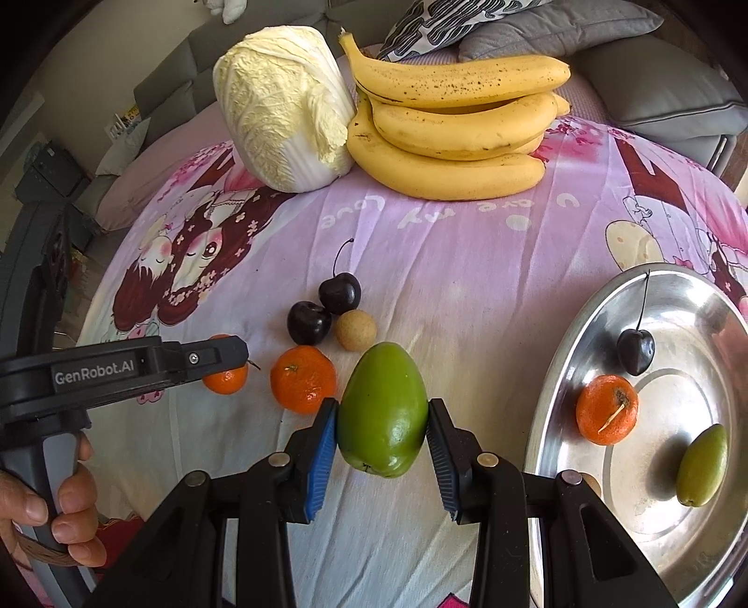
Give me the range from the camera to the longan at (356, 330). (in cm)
Depth: 17.0 cm.

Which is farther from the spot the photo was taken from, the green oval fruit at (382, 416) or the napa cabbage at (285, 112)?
That's the napa cabbage.

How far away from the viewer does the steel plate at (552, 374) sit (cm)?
Around 11.5 cm.

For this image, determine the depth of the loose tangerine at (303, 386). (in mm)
153 mm from the camera.

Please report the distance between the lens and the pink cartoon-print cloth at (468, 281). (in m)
Close to 0.177 m.

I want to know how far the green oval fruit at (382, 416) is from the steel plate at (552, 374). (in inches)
Close to 3.2 in.

